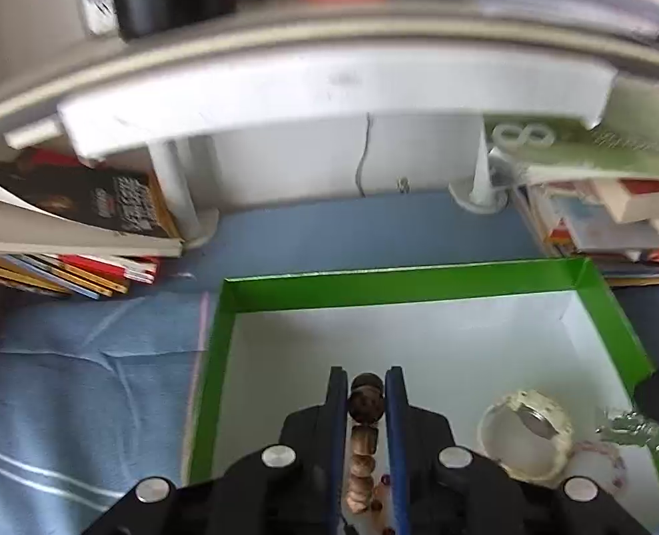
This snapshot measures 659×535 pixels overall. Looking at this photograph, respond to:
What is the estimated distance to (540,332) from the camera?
30.0 cm

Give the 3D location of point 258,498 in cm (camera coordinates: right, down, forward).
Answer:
(-1.3, 4.1, 6.5)

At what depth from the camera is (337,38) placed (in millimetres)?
139

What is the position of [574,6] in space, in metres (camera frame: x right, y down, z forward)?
(0.132, -0.146, 0.163)

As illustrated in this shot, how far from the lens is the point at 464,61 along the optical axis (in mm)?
140

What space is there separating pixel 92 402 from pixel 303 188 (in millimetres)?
344

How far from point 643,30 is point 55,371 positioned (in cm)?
51.3

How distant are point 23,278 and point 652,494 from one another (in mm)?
575

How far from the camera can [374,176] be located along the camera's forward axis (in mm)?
503

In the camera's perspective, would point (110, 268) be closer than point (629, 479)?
No

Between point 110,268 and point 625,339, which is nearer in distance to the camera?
point 625,339

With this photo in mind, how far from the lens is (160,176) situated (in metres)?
0.391

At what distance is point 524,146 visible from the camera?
23.1 cm

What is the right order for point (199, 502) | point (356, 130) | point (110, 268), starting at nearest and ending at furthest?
point (199, 502) < point (110, 268) < point (356, 130)

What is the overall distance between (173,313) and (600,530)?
0.357m

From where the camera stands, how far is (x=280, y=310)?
0.297 m

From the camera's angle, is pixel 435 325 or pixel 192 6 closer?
pixel 192 6

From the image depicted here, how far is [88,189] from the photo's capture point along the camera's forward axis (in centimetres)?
37.9

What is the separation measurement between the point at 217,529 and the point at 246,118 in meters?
0.140

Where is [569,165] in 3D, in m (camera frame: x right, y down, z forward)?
(0.145, -0.063, 0.214)

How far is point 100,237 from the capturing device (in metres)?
0.343

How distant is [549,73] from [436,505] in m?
0.166

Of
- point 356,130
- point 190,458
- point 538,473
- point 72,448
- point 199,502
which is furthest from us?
point 356,130
